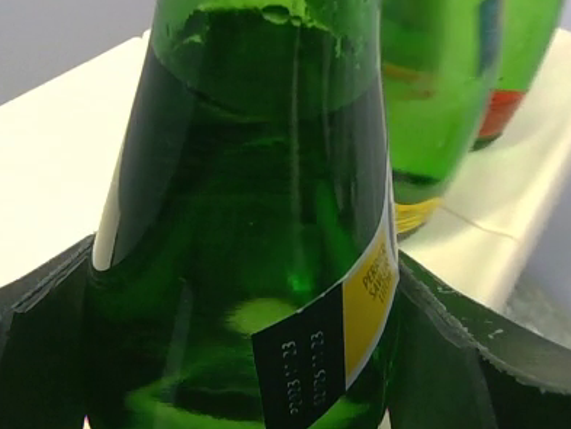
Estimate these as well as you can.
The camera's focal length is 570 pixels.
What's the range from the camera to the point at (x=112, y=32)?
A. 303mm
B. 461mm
B

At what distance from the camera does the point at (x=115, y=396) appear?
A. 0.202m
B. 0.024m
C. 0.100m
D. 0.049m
C

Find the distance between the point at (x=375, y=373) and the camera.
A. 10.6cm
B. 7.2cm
A

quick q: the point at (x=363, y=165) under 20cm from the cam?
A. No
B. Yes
B

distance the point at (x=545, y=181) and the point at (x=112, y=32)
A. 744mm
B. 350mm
B

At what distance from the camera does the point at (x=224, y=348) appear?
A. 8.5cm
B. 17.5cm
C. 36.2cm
A

